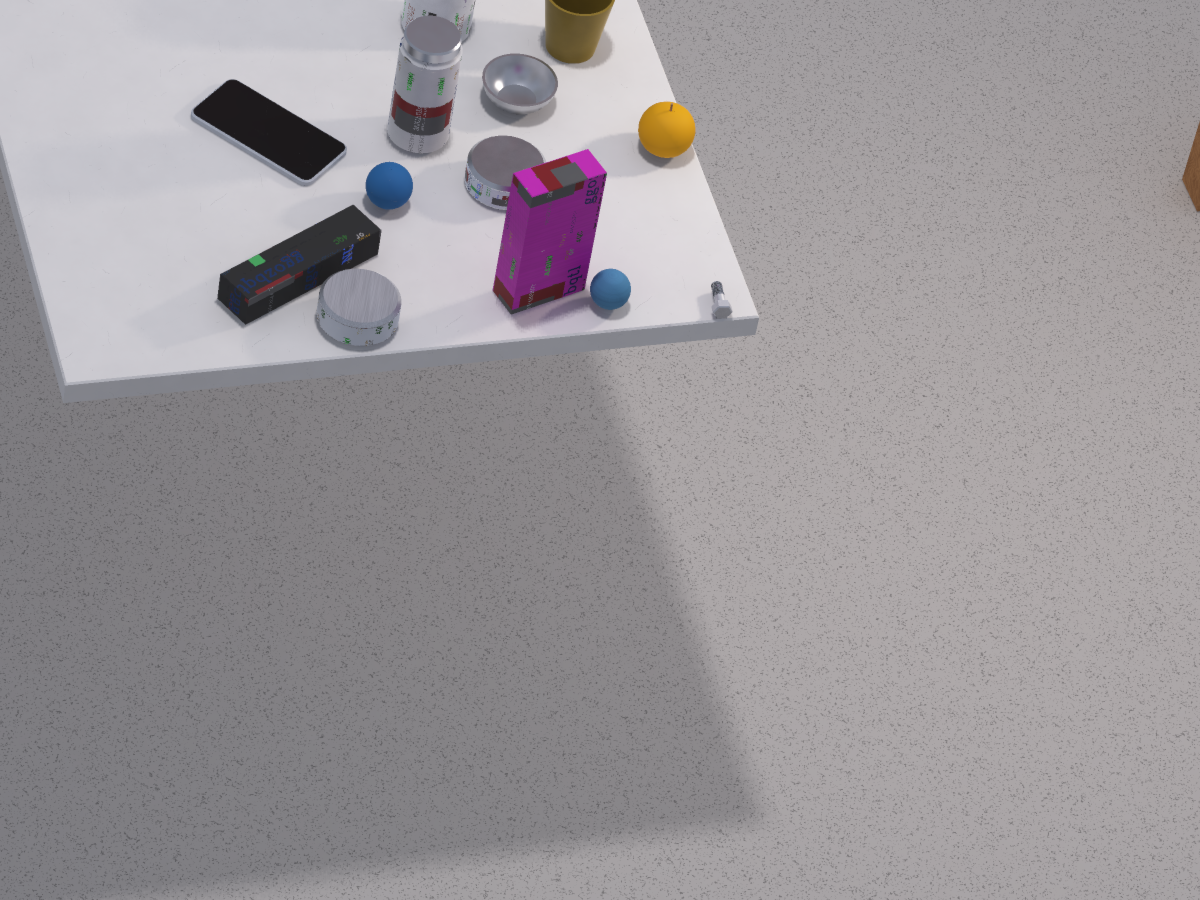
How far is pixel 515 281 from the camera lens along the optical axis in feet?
18.16

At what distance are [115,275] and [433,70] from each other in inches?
15.76

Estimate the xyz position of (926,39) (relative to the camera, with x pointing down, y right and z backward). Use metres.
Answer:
(-0.539, 0.429, -7.059)

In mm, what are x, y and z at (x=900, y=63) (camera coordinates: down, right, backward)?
(-505, 393, -7020)

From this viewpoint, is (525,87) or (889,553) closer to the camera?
(525,87)

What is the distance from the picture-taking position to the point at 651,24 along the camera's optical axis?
7.00 m

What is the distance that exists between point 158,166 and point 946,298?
4.645 feet

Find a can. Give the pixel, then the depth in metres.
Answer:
(498,167), 5.664 metres

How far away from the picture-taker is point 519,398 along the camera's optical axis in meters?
6.51

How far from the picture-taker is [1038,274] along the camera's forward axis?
6.79 metres

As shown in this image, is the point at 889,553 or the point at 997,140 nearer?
the point at 889,553

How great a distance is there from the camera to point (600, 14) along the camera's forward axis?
18.971 feet

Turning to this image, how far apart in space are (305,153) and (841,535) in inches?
41.42

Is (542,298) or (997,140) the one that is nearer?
(542,298)

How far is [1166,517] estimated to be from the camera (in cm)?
652.9

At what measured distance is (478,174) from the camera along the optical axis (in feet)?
18.55

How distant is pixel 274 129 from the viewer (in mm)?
5695

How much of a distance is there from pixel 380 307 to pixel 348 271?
0.06 metres
